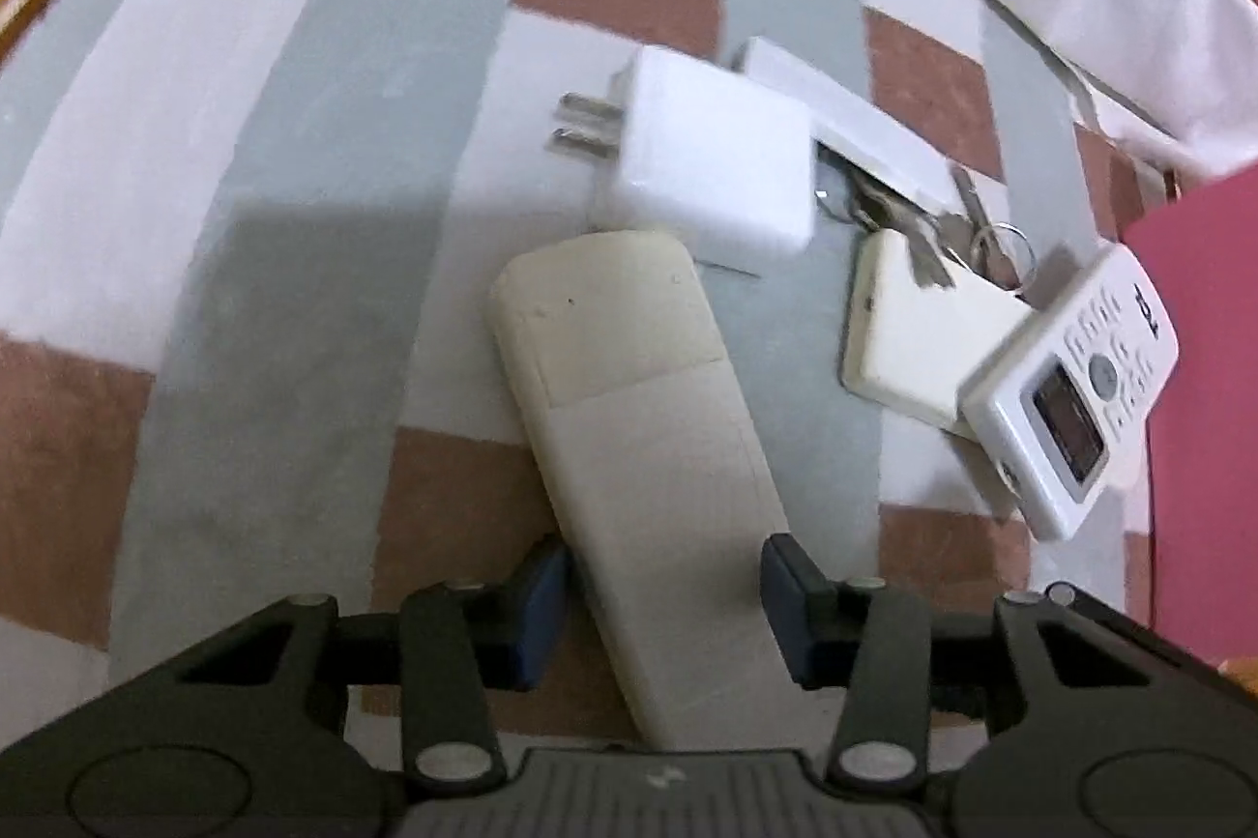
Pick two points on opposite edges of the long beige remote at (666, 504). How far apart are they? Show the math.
Real size ≈ 4.7 cm
Endpoints: (567, 539), (768, 469)
Size in the image = sqrt((768 - 567)^2 + (539 - 469)^2) = 213 px
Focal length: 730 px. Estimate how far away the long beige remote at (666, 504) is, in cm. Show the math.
Distance from the camera = focal length * real size / size in the image = 730 * 4.7 / 213 = 16.1 cm
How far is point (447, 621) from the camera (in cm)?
8.9
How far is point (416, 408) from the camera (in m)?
0.165
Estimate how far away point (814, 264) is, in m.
0.217
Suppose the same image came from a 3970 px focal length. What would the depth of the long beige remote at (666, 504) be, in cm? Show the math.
Distance from the camera = focal length * real size / size in the image = 3970 * 4.7 / 213 = 87.6 cm
